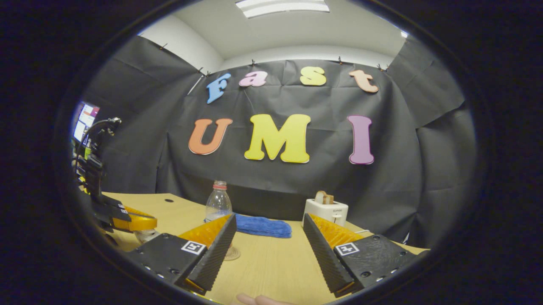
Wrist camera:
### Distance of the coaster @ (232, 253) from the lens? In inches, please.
approx. 10.2 in

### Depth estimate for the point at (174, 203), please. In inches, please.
approx. 22.6 in

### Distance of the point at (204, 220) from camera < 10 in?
nope

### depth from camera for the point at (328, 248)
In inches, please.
approx. 2.7 in

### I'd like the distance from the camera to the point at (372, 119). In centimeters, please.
approx. 63.7 cm

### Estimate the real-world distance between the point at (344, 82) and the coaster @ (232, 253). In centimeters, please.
approx. 122.7 cm

